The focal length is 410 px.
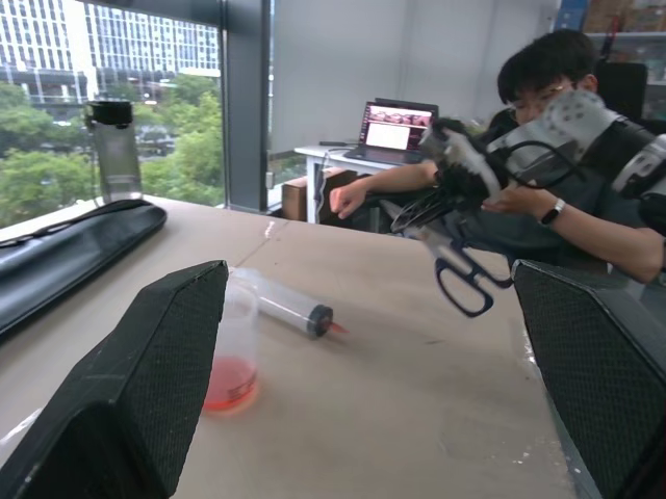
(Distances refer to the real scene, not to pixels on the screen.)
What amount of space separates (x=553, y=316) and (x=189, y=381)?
0.241ft

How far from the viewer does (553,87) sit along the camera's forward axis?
0.81 meters

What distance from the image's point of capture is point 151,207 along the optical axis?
27.56 inches

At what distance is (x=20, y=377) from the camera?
35.2 centimetres

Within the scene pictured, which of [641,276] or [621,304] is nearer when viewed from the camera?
[621,304]

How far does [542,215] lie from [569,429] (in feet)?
2.77

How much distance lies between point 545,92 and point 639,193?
546 millimetres

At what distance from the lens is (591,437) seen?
7.0cm

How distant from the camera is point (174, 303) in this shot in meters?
0.07

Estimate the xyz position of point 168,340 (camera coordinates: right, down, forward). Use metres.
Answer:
(-0.028, 0.015, 0.069)

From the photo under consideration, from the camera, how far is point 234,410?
32.8 cm

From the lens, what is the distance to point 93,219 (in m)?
0.60

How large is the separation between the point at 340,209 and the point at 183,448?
2.223 ft

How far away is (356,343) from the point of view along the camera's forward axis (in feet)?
1.39

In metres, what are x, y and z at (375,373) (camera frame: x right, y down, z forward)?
(0.040, 0.115, 0.383)

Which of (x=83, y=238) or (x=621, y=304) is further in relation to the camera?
(x=83, y=238)

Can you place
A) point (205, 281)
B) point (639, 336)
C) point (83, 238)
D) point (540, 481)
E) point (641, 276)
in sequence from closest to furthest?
point (639, 336), point (205, 281), point (540, 481), point (83, 238), point (641, 276)

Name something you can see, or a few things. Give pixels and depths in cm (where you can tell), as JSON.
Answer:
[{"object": "person", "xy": [595, 220], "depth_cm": 82.1}, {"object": "laptop", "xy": [394, 125]}]
